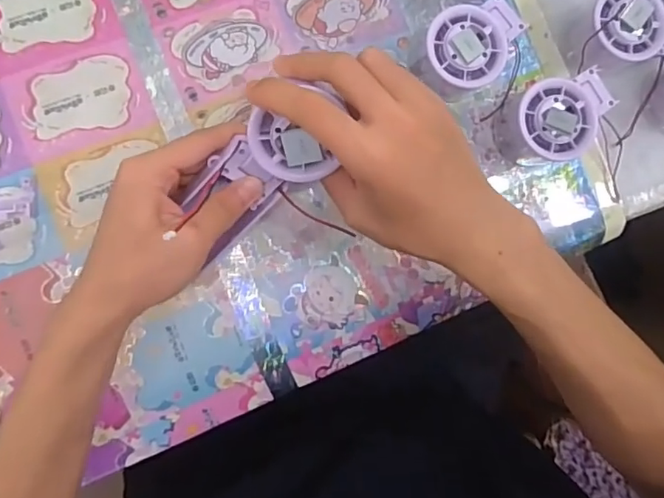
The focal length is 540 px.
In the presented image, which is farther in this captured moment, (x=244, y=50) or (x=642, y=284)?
(x=642, y=284)

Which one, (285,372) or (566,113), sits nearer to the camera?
(566,113)

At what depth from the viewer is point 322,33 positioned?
39.8cm

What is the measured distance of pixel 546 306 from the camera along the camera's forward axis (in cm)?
29.5

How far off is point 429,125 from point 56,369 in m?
0.24

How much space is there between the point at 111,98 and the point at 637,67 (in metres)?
0.41

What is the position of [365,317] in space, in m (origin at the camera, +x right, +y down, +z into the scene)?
(0.027, 0.049, 0.417)

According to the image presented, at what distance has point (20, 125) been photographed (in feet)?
1.26

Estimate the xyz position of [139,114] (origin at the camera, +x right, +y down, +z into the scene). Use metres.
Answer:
(-0.138, -0.099, 0.390)

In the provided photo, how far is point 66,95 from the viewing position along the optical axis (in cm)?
38.4

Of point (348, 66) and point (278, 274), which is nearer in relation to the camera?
point (348, 66)

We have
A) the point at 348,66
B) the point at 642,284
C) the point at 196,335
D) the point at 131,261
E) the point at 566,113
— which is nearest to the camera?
the point at 348,66

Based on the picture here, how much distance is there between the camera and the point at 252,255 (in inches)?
15.94

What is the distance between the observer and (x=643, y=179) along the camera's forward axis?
426mm

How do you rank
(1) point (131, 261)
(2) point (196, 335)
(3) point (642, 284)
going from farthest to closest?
(3) point (642, 284)
(2) point (196, 335)
(1) point (131, 261)

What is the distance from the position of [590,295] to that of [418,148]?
14.2 centimetres

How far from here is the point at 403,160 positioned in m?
0.27

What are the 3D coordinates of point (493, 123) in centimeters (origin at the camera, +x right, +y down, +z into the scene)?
(12.9, -9.9, 41.0)

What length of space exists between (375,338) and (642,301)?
0.66 metres

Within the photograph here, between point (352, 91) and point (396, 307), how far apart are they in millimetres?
196

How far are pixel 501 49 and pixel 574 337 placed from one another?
0.647ft

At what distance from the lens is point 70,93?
384mm

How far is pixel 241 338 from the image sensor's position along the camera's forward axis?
1.333ft
